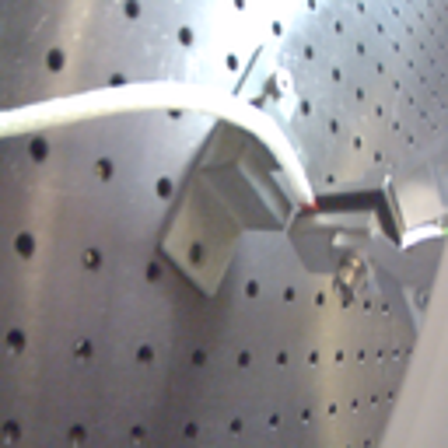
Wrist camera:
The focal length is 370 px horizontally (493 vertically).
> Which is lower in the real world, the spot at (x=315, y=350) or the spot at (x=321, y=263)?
The spot at (x=315, y=350).
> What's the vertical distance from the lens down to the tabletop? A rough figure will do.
5 inches.
